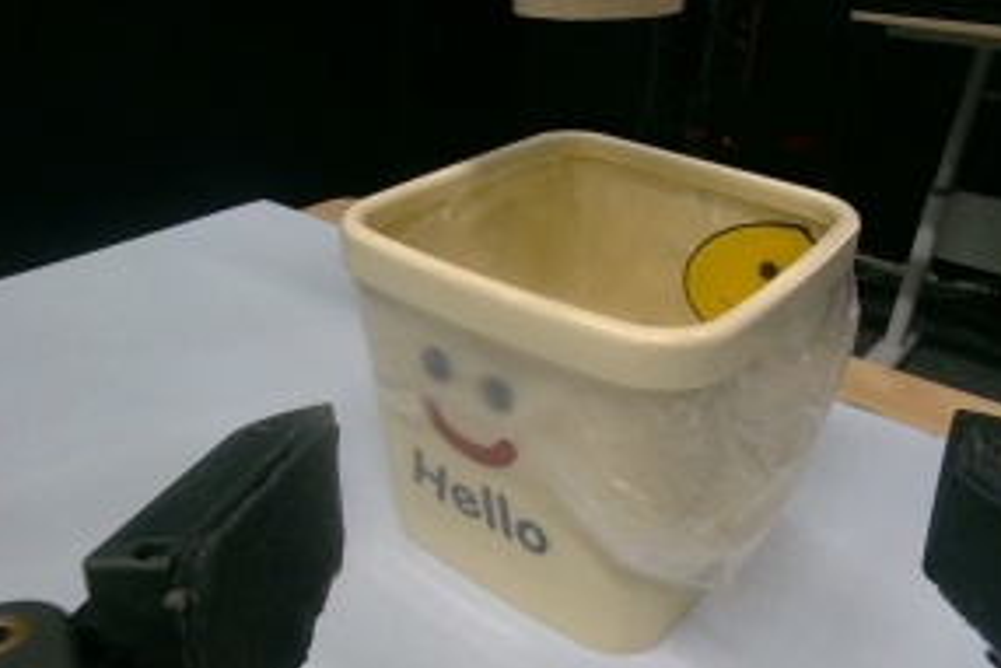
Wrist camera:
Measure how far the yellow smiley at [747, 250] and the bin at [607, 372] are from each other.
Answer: Approximately 150 mm
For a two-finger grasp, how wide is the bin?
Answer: Approximately 165 mm
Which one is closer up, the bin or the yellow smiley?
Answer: The bin
